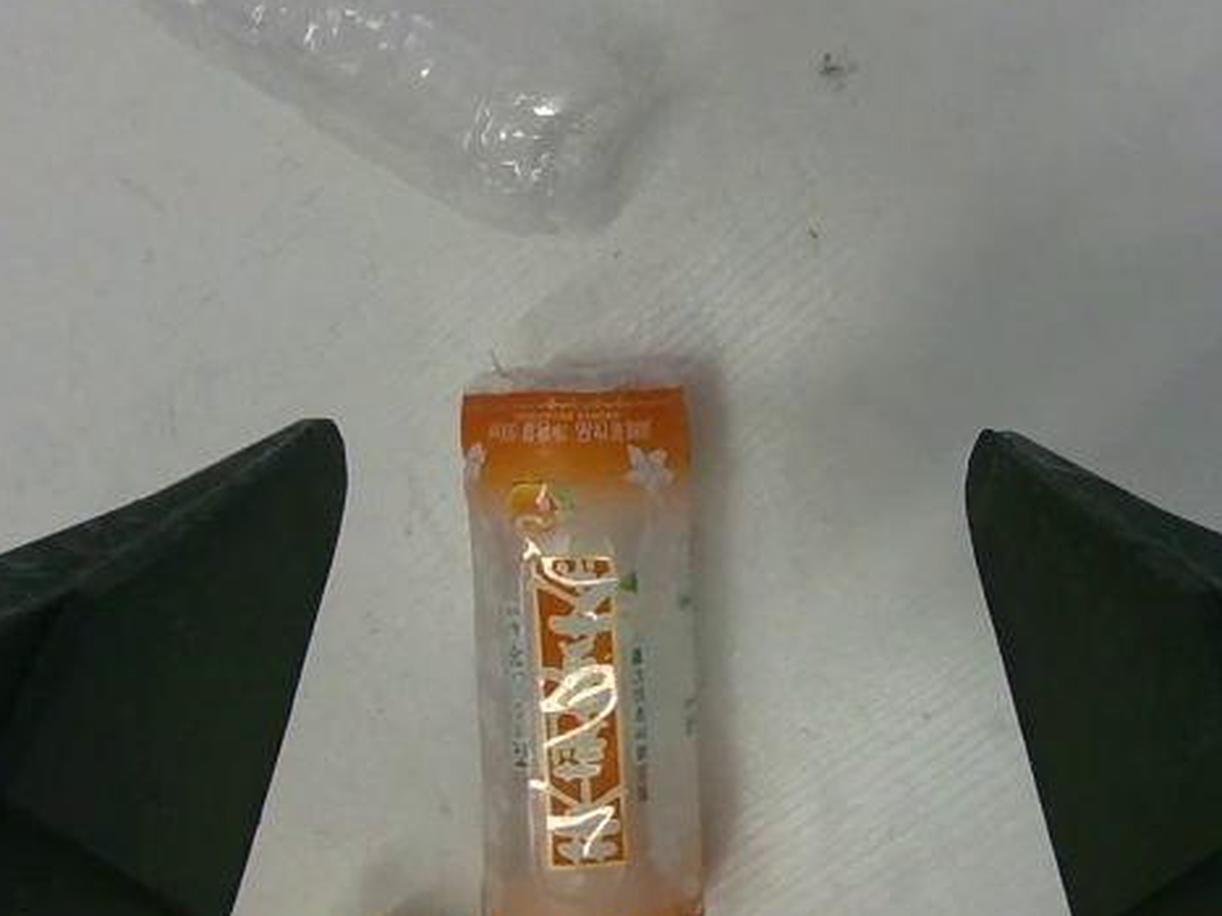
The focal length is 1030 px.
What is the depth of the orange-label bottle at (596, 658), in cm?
28.7
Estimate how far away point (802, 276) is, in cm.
31.8
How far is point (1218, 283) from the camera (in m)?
0.29
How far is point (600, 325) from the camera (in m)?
0.33
